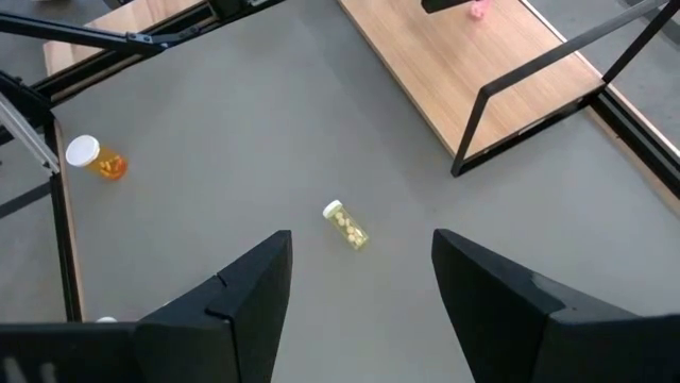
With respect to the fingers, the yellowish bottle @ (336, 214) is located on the left.
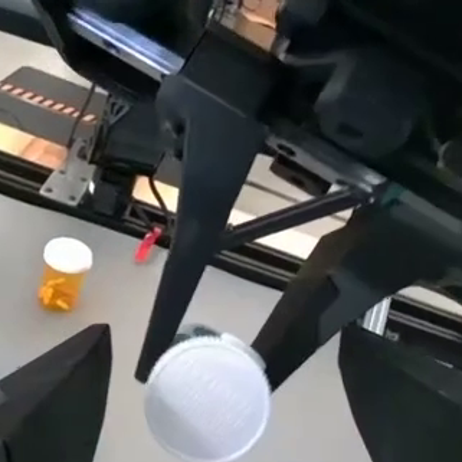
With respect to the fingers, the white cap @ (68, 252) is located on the left.
